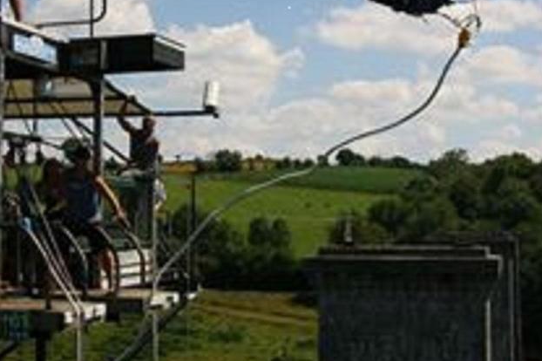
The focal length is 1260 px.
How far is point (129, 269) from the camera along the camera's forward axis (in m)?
16.6

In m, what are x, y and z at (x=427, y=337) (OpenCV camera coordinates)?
(0.95, 0.95, 7.75)

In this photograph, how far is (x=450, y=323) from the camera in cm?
774

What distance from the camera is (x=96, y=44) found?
15701 mm

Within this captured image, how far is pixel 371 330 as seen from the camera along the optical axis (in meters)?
7.81

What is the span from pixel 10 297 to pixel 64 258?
781mm

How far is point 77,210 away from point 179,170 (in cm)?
288

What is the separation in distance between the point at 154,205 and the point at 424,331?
960 centimetres

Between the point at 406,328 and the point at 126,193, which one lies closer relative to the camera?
the point at 406,328

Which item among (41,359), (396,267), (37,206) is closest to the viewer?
(396,267)

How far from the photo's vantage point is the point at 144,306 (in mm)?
14423

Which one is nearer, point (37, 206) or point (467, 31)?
point (467, 31)

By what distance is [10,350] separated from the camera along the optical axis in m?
17.8

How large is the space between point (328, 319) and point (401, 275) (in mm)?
544

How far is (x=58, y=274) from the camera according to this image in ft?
44.0

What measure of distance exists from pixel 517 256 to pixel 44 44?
236 inches

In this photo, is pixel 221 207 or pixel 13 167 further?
pixel 13 167

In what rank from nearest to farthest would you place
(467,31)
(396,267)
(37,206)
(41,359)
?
(396,267)
(467,31)
(37,206)
(41,359)

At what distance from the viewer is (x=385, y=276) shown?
7.78 metres

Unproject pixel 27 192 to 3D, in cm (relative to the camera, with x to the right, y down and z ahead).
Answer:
(-269, 13, 1397)

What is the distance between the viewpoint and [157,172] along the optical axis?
56.5ft

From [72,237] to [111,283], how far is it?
0.99 meters

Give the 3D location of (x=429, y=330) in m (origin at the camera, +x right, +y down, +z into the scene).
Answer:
(0.97, 0.91, 7.76)
